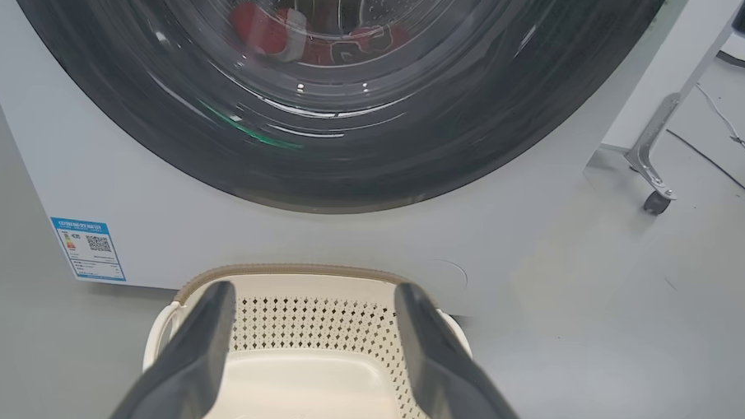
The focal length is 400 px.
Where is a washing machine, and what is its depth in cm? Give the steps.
Pixel: (291, 100)
Opposite edges: (10, 126), (610, 126)
Span in pixels = 610 - 10 = 600 px
True span ~ 56.1 cm
Distance = focal length * true span / span in pixels = 400 * 56.1 / 600 = 37.4 cm
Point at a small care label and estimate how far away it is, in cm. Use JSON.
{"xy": [86, 238], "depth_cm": 46.6}
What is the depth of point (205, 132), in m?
0.337
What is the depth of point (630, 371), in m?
0.580
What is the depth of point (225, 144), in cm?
34.3
